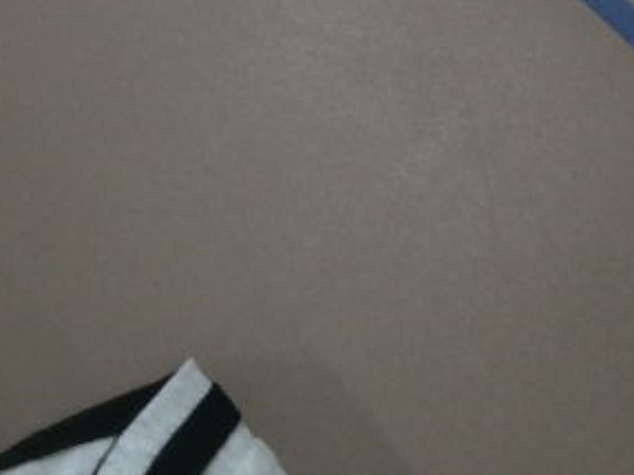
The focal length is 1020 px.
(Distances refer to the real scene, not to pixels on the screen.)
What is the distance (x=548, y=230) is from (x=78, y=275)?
0.140m

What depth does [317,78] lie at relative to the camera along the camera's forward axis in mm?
320

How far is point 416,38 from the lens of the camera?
0.317 meters

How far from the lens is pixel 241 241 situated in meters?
0.305

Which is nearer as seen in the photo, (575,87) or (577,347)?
(577,347)

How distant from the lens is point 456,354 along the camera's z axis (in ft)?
0.906

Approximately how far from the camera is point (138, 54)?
340mm

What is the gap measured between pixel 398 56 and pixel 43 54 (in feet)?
0.399

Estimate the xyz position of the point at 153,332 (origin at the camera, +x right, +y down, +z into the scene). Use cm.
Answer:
(-4.7, 2.7, 30.1)

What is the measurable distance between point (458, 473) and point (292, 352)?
5.7cm

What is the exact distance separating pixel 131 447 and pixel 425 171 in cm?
11.1

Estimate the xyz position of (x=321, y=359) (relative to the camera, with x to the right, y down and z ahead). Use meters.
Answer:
(0.001, 0.034, 0.286)

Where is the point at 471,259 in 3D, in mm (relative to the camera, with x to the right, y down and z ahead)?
(43, 6, 285)

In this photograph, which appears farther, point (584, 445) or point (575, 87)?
point (575, 87)

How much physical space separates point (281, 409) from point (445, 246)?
6.4cm

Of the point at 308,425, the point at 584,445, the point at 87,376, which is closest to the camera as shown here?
the point at 584,445

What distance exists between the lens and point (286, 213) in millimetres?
305

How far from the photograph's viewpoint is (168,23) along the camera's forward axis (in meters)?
0.342

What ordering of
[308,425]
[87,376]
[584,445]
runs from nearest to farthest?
[584,445], [308,425], [87,376]

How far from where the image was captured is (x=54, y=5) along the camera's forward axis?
0.356 m

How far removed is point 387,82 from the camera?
313mm

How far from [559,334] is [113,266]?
5.24 inches

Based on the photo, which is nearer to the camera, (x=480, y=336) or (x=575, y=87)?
(x=480, y=336)
